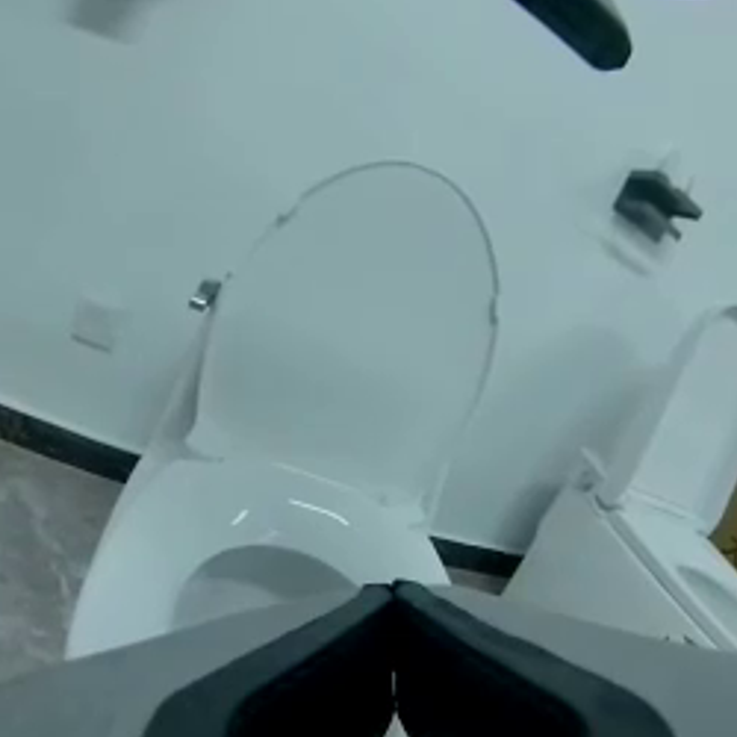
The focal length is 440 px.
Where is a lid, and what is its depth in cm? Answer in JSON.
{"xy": [352, 331], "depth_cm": 53.7}
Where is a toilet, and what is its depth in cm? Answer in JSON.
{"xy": [620, 552], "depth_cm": 76.1}
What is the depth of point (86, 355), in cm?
80.0
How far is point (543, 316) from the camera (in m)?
0.94
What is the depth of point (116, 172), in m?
0.69
